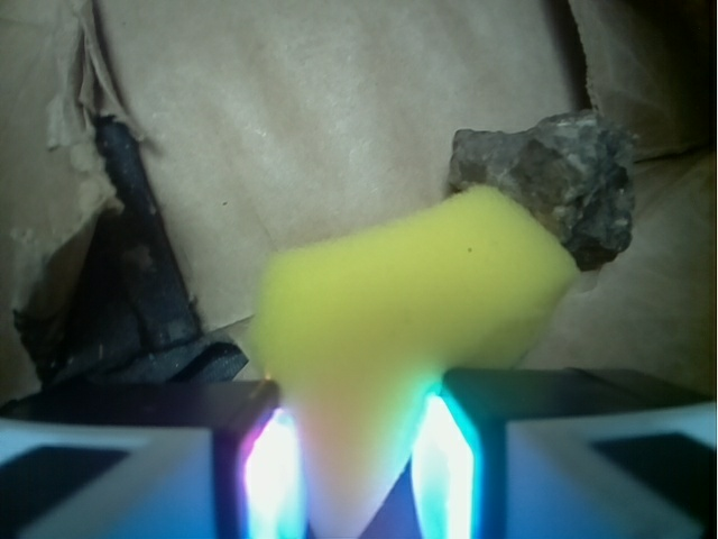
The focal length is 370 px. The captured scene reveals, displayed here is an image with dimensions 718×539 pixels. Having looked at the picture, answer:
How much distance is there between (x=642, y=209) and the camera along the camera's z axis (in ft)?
0.285

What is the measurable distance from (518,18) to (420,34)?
26 mm

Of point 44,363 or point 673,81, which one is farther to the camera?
point 673,81

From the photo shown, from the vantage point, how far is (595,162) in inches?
2.27

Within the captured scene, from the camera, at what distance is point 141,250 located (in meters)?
0.072

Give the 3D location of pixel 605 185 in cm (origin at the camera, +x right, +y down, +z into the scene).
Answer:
(4.7, -1.6, 6.4)

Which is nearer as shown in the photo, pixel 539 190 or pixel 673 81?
pixel 539 190

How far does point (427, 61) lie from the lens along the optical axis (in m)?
0.083

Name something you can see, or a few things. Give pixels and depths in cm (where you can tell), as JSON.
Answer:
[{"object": "grey rock", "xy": [561, 181], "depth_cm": 6.0}, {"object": "green sponge", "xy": [414, 281]}]

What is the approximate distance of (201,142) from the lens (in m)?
0.078

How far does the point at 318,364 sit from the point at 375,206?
0.037 m

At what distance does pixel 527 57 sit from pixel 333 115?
50 mm

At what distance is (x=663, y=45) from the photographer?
85mm

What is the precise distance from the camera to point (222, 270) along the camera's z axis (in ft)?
0.259

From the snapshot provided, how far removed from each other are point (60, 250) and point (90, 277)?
0.068 feet

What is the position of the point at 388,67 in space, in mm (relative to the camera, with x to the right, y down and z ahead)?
(11, -47, 82)

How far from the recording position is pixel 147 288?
72 millimetres
